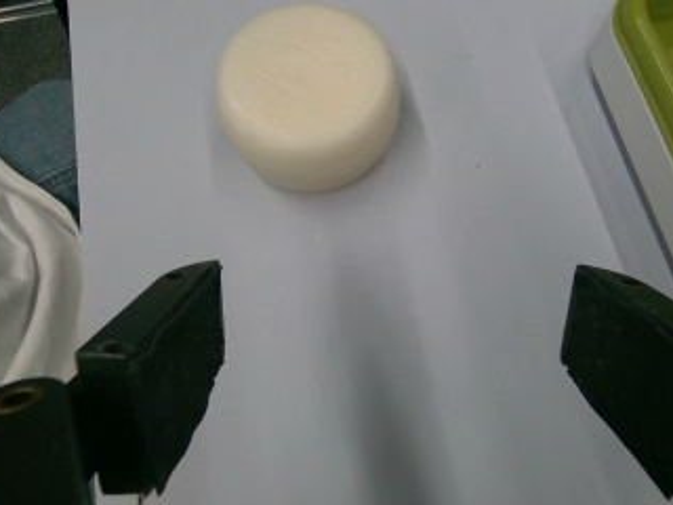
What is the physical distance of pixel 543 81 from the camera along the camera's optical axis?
0.616 ft

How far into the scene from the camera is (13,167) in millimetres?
314

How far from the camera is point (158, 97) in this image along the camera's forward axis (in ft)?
0.654

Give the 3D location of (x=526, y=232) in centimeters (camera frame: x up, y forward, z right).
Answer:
(0.8, 17.0, 7.2)

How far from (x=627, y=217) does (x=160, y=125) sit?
19.1 centimetres

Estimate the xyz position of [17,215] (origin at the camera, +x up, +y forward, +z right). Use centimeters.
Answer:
(2.3, 28.9, -19.9)

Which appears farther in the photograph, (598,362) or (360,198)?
(360,198)

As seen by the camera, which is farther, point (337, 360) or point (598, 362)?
point (337, 360)

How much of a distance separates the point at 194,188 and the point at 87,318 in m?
0.064

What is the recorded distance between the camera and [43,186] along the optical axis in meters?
0.309

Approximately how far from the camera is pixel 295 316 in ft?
0.554

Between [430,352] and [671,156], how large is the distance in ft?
0.337

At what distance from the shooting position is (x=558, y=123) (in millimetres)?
182

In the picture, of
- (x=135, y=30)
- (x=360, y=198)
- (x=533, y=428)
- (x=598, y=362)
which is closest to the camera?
(x=598, y=362)

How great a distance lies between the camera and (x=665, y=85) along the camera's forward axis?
145 mm

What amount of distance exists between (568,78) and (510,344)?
11.4 cm

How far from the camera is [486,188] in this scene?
6.94 inches

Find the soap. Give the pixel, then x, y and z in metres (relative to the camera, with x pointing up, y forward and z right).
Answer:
[310,95], at (0.052, 0.153, -0.009)
